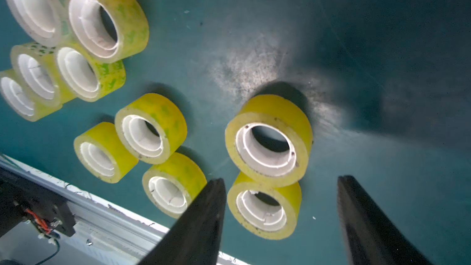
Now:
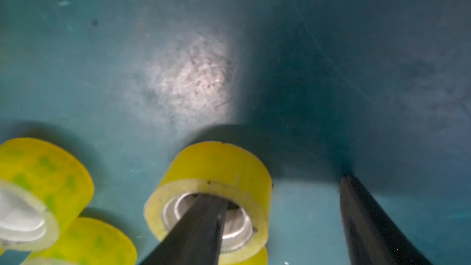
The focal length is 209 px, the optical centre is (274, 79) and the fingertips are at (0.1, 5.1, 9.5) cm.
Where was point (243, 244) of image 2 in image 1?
[285, 174]
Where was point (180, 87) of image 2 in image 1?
[246, 67]
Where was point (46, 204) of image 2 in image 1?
[165, 133]
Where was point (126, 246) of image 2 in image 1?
[201, 177]
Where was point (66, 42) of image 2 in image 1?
[184, 35]
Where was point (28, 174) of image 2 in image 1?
[157, 114]
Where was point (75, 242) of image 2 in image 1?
[174, 166]
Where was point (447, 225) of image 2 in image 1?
[458, 209]
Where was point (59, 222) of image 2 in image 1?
[170, 147]
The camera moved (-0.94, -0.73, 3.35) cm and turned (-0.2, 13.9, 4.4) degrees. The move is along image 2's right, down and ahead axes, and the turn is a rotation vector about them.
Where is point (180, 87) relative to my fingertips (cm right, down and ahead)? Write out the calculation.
Same point in image 1: (246, 67)
Lens distortion: small, but non-square pixels can throw off triangulation
Estimated depth ≈ 8.0 cm
Right of the camera = (x − centre x) × depth / focal length = (180 − 274) × 8.0 / 209 = -3.6 cm
Down from the camera = (y − centre y) × depth / focal length = (87 − 79) × 8.0 / 209 = 0.3 cm
From the fingertips = (right, down, depth) − fingertips = (-3.6, 0.3, 8.0) − (0.1, 5.1, 9.5) = (-3.7, -4.8, -1.5) cm
If I closed now, would that point be between the fingertips? no
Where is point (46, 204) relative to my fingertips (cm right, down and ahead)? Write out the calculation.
Same point in image 1: (165, 133)
Lens distortion: small
With the camera's turn undone = (165, 133) rotated by (0.2, -13.9, -4.4) degrees = (95, 154)
Shift in y = 154 − 204 = -50 px
Pixels from centre = 154 − 79 = 75 px
Depth = (focal length × move down − pixels from centre × move ahead) / shift = (209 × (-0.73) − 75 × 3.35) / (-50) = (-152.57 − 251.25) / (-50) = -403.82 / (-50) = 8.1 cm
Right of the camera ≈ -8.8 cm
Down from the camera ≈ 4.5 cm
From the fingertips = (right, down, depth) − fingertips = (-8.8, 4.5, 8.1) − (0.1, 5.1, 9.5) = (-8.9, -0.6, -1.4) cm
If I closed now, would that point be between the fingertips? no
